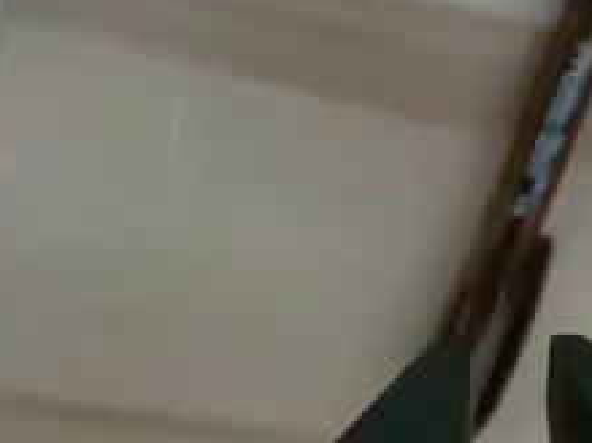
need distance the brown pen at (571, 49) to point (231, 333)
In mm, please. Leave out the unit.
69
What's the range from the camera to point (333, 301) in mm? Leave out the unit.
141
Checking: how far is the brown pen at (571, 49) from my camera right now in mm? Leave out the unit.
130
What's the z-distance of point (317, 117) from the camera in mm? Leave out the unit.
135
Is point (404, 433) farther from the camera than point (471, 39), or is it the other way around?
point (471, 39)
